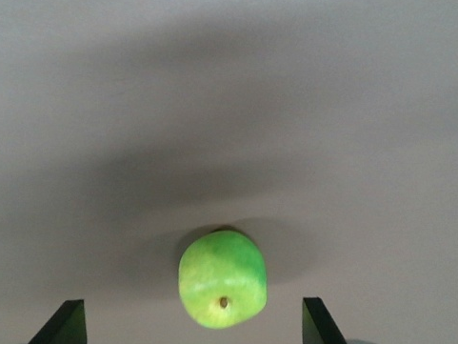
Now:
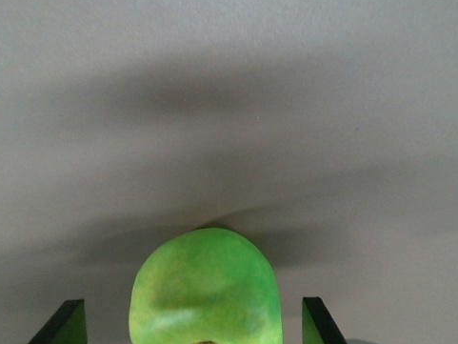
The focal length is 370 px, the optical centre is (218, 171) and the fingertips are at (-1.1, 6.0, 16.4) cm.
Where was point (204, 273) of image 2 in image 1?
[223, 261]
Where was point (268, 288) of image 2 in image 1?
[259, 267]
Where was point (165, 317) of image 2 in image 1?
[201, 284]
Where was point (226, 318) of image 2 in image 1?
[235, 285]
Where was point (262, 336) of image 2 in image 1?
[255, 294]
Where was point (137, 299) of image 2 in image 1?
[184, 274]
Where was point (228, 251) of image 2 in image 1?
[237, 246]
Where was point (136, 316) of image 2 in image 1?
[184, 283]
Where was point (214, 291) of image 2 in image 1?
[229, 270]
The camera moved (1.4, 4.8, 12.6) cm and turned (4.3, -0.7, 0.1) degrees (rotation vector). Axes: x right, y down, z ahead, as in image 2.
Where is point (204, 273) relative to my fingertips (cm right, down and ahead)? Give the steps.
Match in image 1: (223, 261)
Lens distortion: small
With the camera's turn undone = (223, 261) rotated by (-4.3, 0.7, -0.1) degrees = (228, 291)
Disparity in x = 228 - 204 = 24 px
Pixels from centre = 228 - 218 = 10 px
Depth = (focal length · move right - pixels from centre · move ahead) / disparity = (370 · 1.4 - 10 · 12.6) / 24 = (518 - 126) / 24 = 392 / 24 = 16.3 cm
Right of the camera = (x - centre x) · depth / focal length = (204 - 218) · 16.3 / 370 = -0.6 cm
Down from the camera = (y - centre y) · depth / focal length = (273 - 171) · 16.3 / 370 = 4.5 cm
Offset = (right, down, depth) - fingertips = (-0.6, 4.5, 16.3) - (-1.1, 6.0, 16.4) = (0.5, -1.5, -0.1) cm
Between the fingers? maybe
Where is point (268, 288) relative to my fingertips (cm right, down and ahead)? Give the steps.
Match in image 1: (259, 267)
Lens distortion: small
With the camera's turn undone = (259, 267) rotated by (-4.3, 0.7, -0.1) degrees = (265, 297)
Disparity in y = 297 - 288 = 9 px, too small to triangulate
Depth ≈ 18.1 cm
Right of the camera = (x - centre x) · depth / focal length = (268 - 218) · 18.1 / 370 = 2.4 cm
Down from the camera = (y - centre y) · depth / focal length = (288 - 171) · 18.1 / 370 = 5.7 cm
Offset = (right, down, depth) - fingertips = (2.4, 5.7, 18.1) - (-1.1, 6.0, 16.4) = (3.5, -0.3, 1.7) cm
Between the fingers? no
